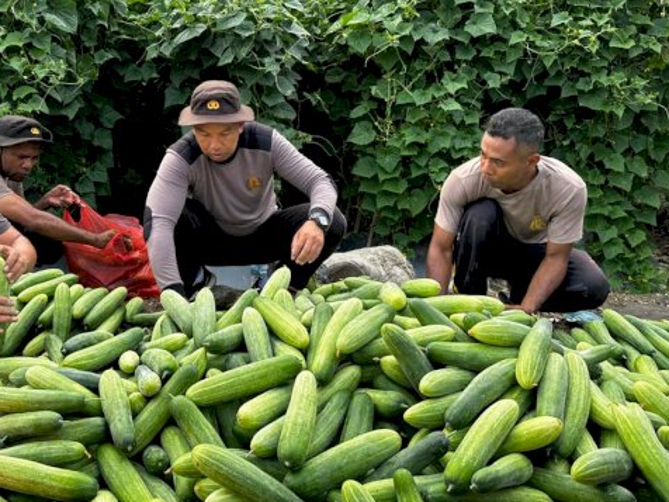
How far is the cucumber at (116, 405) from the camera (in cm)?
293.9
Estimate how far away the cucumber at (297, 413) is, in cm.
266.4
